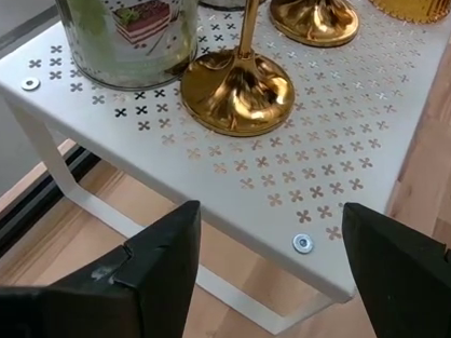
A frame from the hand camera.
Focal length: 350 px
As seen in the photo, from the slim gold stemmed holder at <313, 15> the gripper is off to the left.
Vertical direction in the photo, the white stand at <270, 321> to the slim gold stemmed holder at <313, 15>: up.
